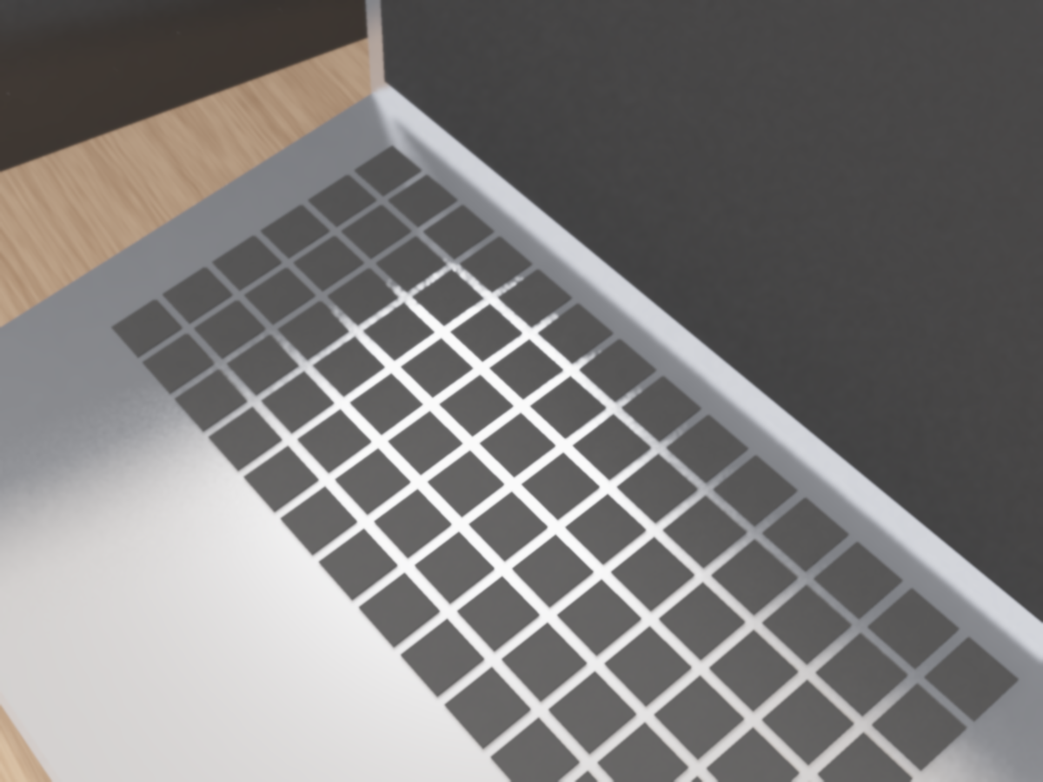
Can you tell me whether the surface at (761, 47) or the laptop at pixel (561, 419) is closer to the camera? surface at (761, 47)
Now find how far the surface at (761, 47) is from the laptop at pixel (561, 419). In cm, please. 12.7
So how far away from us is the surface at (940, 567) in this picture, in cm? 40.1
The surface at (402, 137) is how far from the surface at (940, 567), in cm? 23.0
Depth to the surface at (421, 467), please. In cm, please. 43.5
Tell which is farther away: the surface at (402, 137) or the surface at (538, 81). surface at (402, 137)
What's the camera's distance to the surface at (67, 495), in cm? 44.3
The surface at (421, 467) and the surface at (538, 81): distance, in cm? 11.7
